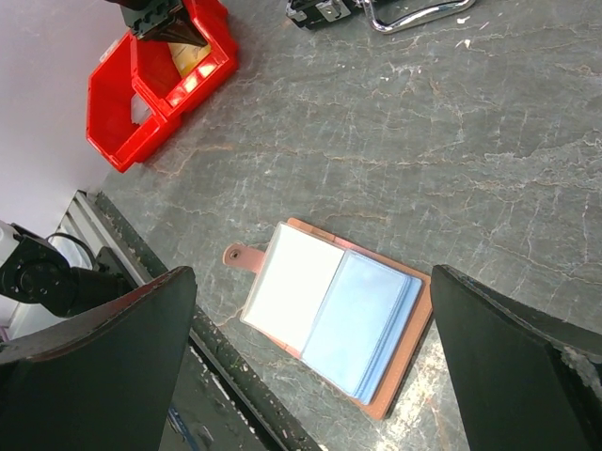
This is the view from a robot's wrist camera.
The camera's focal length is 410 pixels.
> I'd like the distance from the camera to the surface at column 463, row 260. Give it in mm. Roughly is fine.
272 millimetres
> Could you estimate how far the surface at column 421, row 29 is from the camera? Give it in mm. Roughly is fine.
356 millimetres
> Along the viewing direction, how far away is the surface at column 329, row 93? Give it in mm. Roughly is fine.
406 millimetres
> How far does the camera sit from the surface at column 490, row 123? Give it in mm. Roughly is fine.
289 millimetres
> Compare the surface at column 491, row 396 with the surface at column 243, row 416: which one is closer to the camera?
the surface at column 491, row 396
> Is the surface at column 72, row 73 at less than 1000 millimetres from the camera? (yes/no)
yes
